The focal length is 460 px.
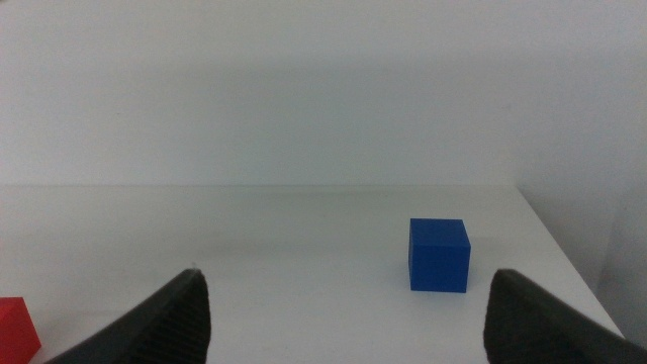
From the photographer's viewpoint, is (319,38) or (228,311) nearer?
(228,311)

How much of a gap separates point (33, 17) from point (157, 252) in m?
0.369

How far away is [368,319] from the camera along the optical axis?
39.7 cm

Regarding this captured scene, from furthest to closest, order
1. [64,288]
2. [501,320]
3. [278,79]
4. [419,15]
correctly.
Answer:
[278,79], [419,15], [64,288], [501,320]

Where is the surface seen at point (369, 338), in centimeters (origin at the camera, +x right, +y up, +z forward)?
(4.3, -12.6, 37.5)

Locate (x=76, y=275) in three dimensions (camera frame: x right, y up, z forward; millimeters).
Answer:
(-248, -94, 474)

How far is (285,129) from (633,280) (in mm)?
507

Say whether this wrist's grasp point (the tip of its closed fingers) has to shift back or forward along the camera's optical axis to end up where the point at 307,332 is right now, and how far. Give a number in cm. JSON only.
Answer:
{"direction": "forward", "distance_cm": 26.5}

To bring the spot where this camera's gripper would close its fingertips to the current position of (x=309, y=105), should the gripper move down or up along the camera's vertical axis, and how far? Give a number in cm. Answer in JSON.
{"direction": "up", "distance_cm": 14.0}

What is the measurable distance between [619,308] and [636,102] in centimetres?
28.0

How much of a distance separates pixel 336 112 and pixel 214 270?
27.5cm

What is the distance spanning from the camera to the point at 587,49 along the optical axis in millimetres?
569

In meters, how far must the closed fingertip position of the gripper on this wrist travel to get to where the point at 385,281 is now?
0.340

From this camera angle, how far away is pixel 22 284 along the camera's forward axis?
18.14 inches

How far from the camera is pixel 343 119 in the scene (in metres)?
0.629

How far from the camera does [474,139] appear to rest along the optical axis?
62.5cm

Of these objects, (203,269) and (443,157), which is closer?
(203,269)

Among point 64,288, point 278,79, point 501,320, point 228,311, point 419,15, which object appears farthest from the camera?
point 278,79

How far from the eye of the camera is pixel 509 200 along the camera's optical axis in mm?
606

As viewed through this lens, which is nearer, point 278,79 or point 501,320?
point 501,320

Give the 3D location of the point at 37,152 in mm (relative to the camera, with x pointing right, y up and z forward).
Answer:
(-416, 48, 684)

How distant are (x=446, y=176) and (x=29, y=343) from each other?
1.705 feet

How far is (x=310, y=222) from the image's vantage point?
1.860ft

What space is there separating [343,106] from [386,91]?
0.061 meters

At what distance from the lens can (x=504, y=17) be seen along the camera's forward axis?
0.564m

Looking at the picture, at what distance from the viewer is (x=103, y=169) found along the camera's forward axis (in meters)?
0.687

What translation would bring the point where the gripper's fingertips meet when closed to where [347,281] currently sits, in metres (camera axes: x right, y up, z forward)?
(0.023, -0.064, 0.331)
